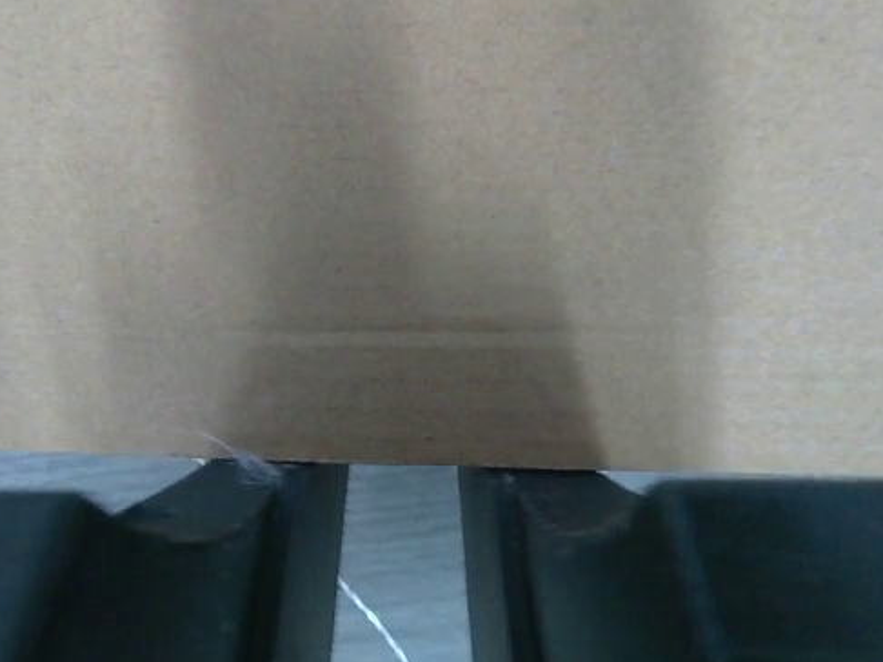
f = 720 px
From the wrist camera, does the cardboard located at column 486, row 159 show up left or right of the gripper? right
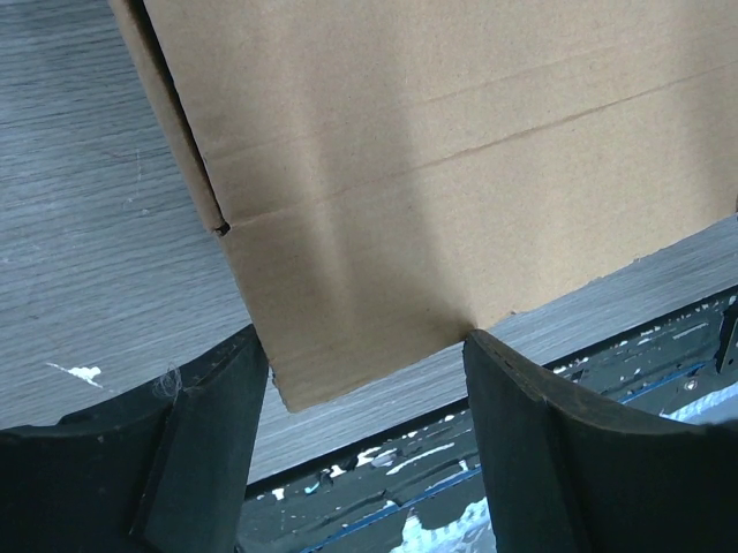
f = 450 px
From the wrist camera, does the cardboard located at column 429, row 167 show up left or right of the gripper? right
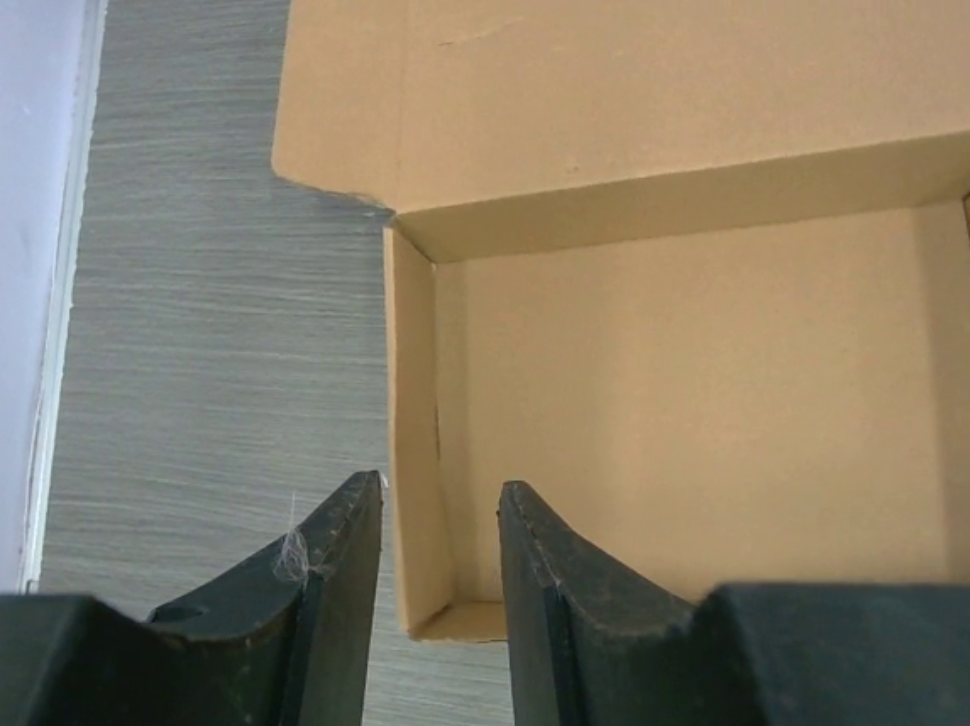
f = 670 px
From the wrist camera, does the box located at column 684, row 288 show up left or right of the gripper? right
